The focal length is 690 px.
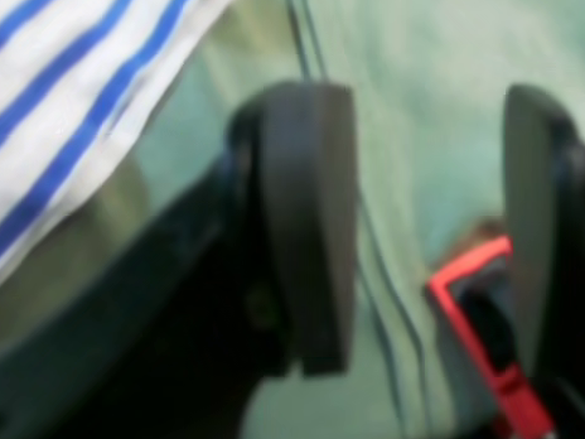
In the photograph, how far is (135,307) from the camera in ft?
0.252

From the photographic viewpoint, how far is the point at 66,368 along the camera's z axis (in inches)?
2.73

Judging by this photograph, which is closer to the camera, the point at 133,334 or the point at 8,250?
the point at 133,334

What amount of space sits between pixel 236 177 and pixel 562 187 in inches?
1.65

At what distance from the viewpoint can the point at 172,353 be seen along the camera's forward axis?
78 millimetres

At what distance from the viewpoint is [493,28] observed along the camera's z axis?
0.736 feet

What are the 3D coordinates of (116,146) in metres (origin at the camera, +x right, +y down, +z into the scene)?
(-0.049, -0.021, 0.213)

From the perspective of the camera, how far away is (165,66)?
0.714 ft

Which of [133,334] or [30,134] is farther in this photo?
[30,134]

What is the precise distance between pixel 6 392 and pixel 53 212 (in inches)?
5.89

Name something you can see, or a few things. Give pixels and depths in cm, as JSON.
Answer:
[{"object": "red clamp", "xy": [482, 338], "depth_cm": 19.3}]

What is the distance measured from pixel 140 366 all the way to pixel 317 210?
0.090 ft

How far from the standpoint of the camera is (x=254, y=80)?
0.218 m

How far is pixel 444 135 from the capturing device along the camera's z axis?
214mm

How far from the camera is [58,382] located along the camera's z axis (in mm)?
68

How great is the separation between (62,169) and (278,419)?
9.3 centimetres

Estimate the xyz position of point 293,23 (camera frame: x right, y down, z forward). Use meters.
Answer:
(0.001, -0.063, 0.224)
